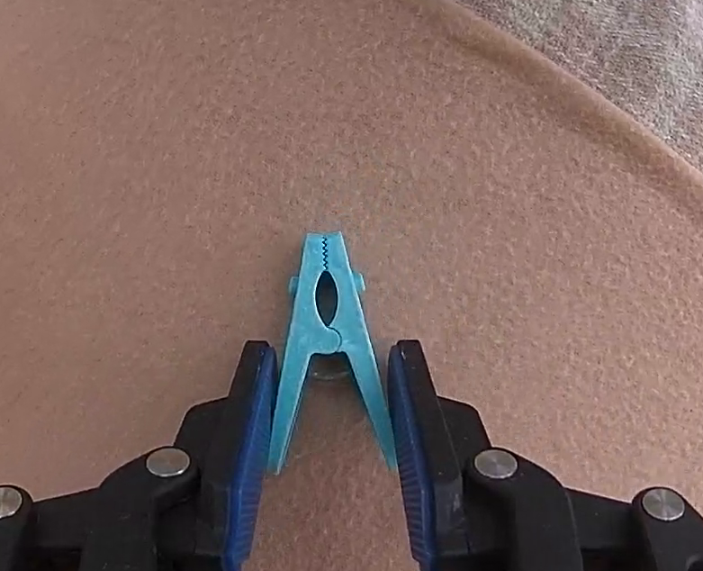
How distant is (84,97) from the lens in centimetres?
13.8

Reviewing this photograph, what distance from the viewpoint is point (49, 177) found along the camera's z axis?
138 mm

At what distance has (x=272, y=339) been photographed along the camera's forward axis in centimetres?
13.6

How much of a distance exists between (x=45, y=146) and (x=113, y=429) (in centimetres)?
8.1

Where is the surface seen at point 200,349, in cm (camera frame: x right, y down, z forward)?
(-3.8, 1.7, 13.7)

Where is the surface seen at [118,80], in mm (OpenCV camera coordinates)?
(-65, -56, 137)

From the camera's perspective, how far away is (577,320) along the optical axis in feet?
0.441

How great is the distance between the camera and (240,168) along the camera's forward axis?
13.7cm

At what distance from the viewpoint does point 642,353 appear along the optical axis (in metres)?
0.134

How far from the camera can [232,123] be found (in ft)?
0.448

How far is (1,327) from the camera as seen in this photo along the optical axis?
0.138 m

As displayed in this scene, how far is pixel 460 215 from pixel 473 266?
0.042ft

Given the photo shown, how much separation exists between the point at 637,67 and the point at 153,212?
0.140 meters

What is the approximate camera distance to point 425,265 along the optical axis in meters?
0.135

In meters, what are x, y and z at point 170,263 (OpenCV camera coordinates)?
(-0.046, -0.005, 0.137)

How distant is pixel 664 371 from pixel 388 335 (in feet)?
0.254

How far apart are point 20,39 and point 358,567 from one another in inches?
7.23

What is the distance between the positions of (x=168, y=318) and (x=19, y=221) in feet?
0.178
